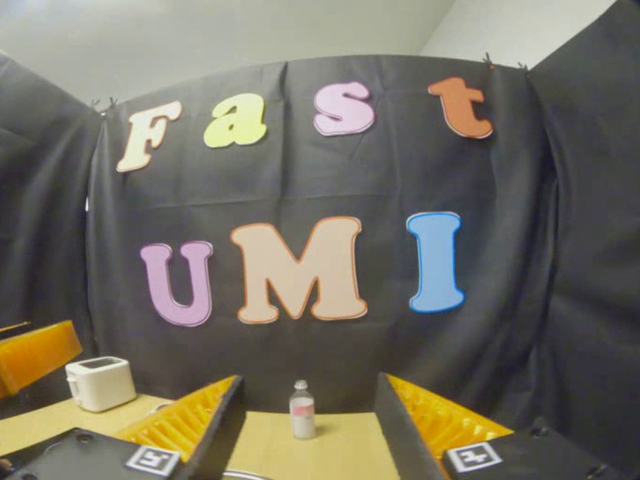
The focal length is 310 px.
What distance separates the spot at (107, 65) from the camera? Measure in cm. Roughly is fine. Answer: About 146 centimetres.
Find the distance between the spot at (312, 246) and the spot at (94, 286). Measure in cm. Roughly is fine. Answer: About 85 centimetres.
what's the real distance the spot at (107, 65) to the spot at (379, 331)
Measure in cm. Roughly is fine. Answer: About 262 centimetres.
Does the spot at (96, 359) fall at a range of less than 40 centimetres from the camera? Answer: No.
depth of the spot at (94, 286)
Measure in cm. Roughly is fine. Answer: About 90 centimetres.
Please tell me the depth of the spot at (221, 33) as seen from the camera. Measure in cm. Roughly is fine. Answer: About 156 centimetres.
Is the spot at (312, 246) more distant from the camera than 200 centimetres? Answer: No.
